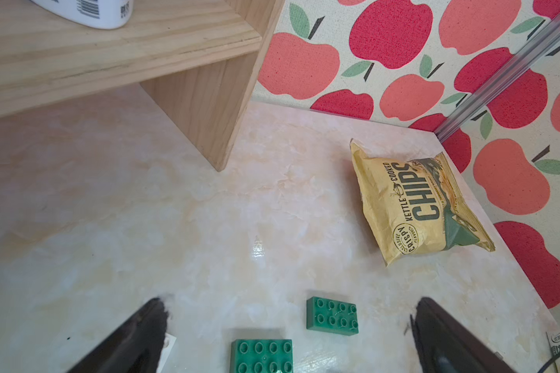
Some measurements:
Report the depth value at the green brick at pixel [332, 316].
Approximately 12.7 in.

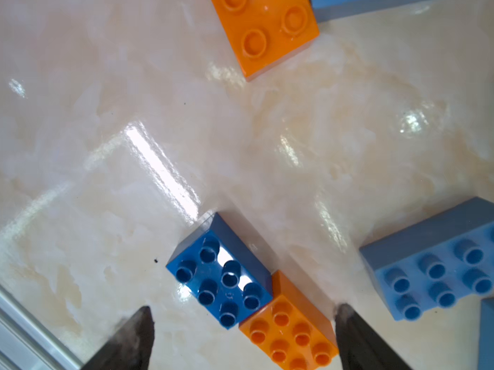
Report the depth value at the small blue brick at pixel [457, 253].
Approximately 4.3 in.

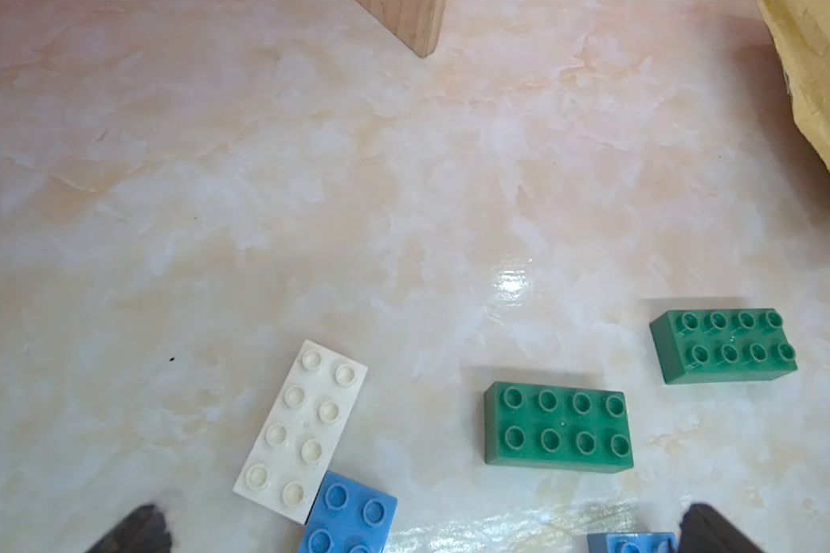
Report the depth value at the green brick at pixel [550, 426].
Approximately 9.5 in.

